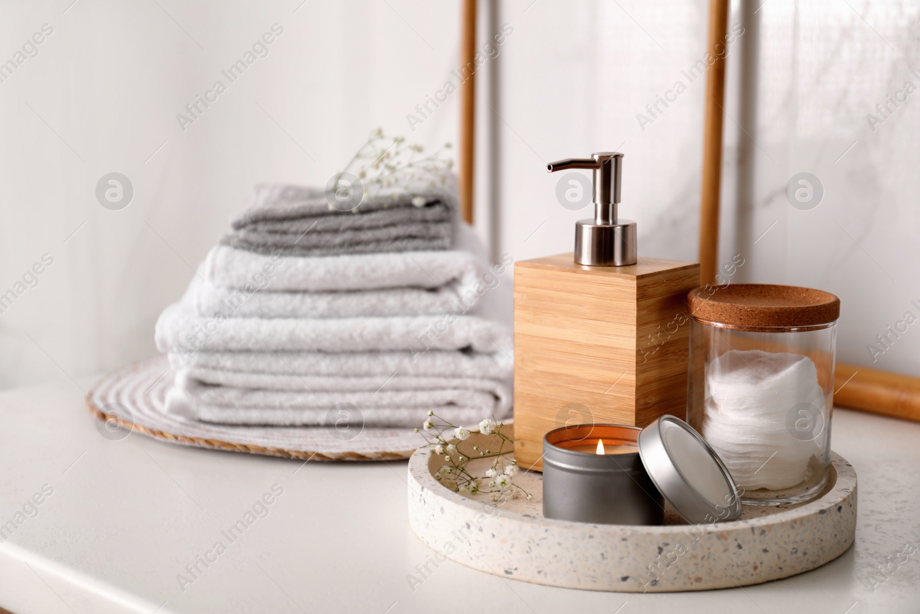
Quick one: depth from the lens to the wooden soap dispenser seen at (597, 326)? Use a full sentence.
The wooden soap dispenser seen at (597, 326) appears at a camera distance of 71.3 cm.
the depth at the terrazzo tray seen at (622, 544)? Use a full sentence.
In camera coordinates, the terrazzo tray seen at (622, 544) has a depth of 60.6 cm.
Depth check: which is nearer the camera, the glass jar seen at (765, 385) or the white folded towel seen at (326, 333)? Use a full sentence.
Depth-wise, of the glass jar seen at (765, 385) and the white folded towel seen at (326, 333), the nearer is the glass jar.
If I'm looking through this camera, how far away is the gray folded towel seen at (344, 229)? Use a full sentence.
Judging by eye, the gray folded towel seen at (344, 229) is 86.6 cm from the camera.
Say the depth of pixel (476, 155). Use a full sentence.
Relative to the camera, pixel (476, 155) sits at a depth of 108.6 cm.
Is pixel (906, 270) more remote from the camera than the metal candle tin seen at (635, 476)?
yes
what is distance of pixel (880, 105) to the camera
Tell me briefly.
The camera is separated from pixel (880, 105) by 82.8 cm.
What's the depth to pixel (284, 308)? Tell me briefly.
The z-distance from the camera to pixel (284, 308) is 84.9 cm.
